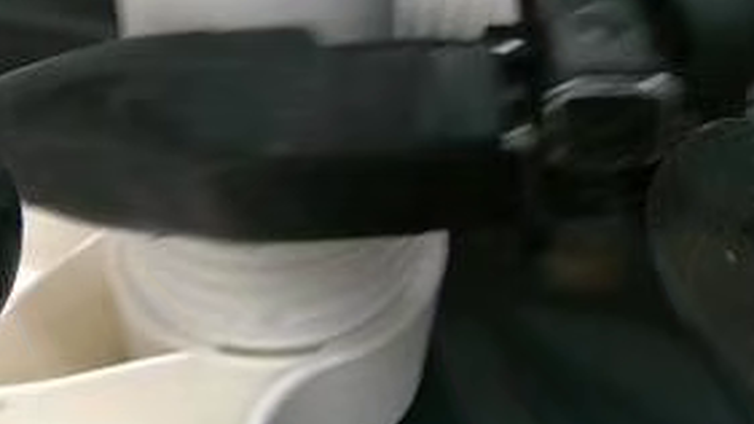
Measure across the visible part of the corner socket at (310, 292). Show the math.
True size ≈ 4.8 cm
Edge pixels: (113, 291), (432, 294)
Apparent size = √((432 - 113)² + (294 - 291)²) = 319 px
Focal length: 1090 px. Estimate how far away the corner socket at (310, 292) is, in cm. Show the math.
Depth = focal length × true size / apparent size = 1090 × 4.8 / 319 = 16.4 cm
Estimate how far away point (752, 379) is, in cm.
8.5
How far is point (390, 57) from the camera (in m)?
0.115
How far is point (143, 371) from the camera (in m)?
0.156
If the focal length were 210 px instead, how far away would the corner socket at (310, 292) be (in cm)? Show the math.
Depth = focal length × true size / apparent size = 210 × 4.8 / 319 = 3.2 cm
